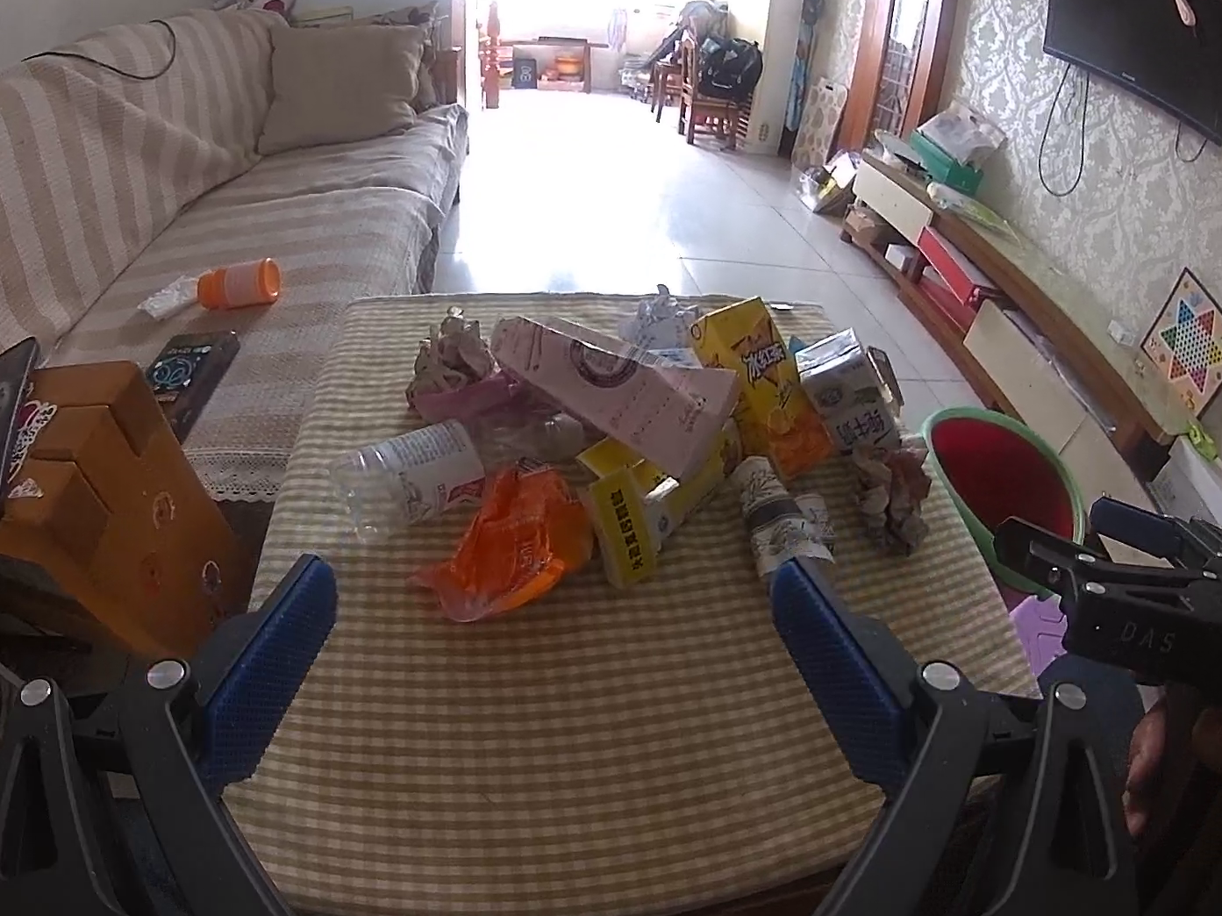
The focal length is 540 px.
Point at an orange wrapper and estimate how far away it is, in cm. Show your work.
Pixel: (506, 554)
Edges: (433, 594), (575, 495)
Size in the image = √((575 - 433)² + (594 - 495)²) = 173 px
Physical size ≈ 9.8 cm
Distance = focal length · physical size / size in the image = 540 · 9.8 / 173 = 30.6 cm
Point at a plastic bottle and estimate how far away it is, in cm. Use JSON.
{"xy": [409, 476], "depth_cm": 30.3}
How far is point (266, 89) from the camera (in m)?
1.19
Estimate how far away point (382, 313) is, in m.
0.52
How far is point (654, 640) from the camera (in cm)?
29.1
